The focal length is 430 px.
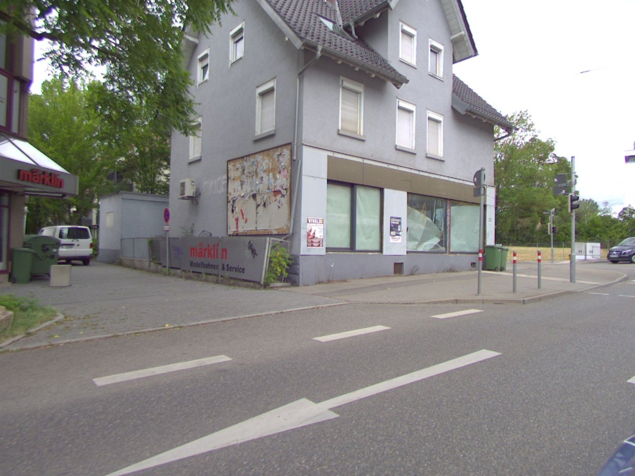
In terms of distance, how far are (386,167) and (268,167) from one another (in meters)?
4.02

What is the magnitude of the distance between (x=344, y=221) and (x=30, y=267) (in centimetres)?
994

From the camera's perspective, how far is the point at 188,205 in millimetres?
17582

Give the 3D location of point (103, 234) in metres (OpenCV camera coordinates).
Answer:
(-12.47, -0.18, 24.19)

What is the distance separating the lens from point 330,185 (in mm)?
13047

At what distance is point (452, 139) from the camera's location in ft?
55.9

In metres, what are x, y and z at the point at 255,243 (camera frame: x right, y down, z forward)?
(-1.78, 0.14, 12.04)

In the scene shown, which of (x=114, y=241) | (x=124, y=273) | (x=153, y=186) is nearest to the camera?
(x=124, y=273)

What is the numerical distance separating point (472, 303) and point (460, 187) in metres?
8.57

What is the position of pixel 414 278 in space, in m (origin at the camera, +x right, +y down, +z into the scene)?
(3.02, 1.22, 13.46)

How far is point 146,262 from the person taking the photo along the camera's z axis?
18.6m

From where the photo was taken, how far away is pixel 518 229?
2339 inches

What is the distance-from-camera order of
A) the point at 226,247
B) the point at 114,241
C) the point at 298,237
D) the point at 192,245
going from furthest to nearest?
1. the point at 114,241
2. the point at 192,245
3. the point at 226,247
4. the point at 298,237

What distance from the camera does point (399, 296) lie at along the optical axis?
1030cm

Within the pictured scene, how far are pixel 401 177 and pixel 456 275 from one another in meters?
3.77

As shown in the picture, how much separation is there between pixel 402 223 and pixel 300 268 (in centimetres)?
476

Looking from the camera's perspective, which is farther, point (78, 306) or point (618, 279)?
point (618, 279)

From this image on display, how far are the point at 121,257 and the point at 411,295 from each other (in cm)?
1650

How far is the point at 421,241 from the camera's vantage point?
16.8 meters

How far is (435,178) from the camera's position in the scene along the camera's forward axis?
1625 centimetres

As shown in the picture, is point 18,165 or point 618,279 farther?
point 618,279

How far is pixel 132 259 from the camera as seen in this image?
20.1 metres

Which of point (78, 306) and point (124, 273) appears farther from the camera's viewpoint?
point (124, 273)
